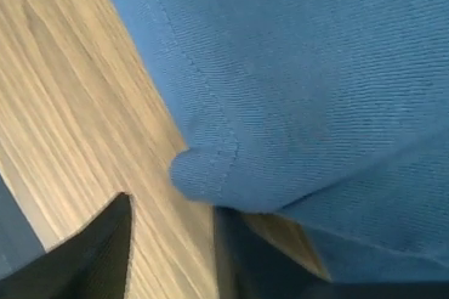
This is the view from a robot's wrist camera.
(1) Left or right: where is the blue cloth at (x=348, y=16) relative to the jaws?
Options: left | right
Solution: right
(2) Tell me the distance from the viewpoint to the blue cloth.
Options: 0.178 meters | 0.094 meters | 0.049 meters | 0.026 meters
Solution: 0.094 meters
